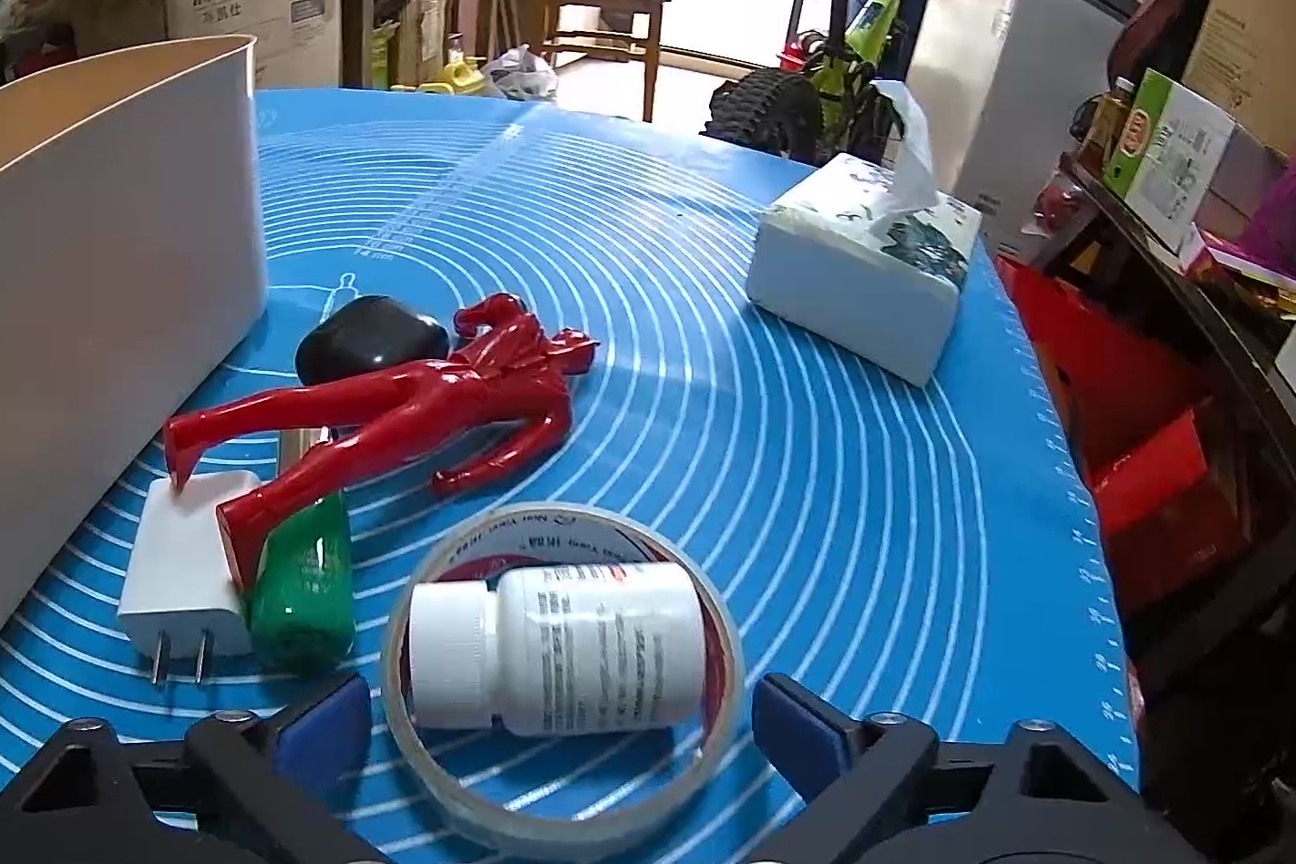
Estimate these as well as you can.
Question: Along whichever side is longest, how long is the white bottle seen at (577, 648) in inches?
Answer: 2.2

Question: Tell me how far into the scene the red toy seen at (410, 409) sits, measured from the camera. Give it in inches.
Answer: 6.9

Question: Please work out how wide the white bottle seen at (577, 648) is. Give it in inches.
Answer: 1.3

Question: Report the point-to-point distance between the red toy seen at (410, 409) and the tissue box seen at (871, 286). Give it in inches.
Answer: 7.4

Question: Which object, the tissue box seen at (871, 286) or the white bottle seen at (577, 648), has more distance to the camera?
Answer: tissue box

